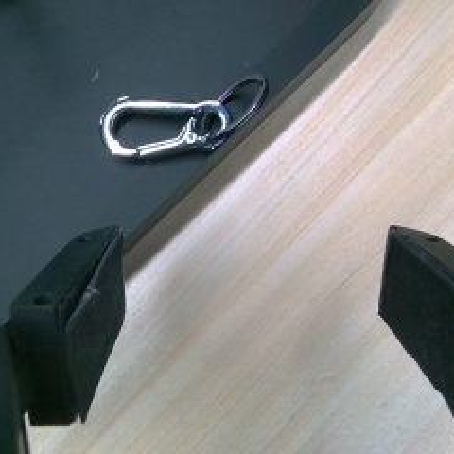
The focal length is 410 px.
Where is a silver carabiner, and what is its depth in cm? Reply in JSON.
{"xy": [195, 139], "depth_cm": 15.7}
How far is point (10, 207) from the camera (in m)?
0.154
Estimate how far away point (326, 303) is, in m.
0.156
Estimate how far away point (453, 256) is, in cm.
7.9
